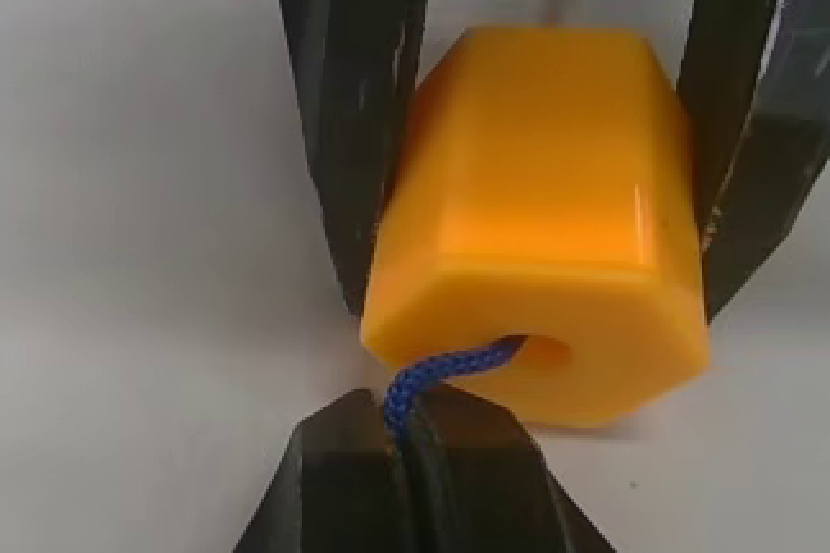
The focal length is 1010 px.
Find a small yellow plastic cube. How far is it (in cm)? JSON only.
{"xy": [534, 236], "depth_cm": 8.5}
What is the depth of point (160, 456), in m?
0.104
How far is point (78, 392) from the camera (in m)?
0.108
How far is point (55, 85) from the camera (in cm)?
13.0
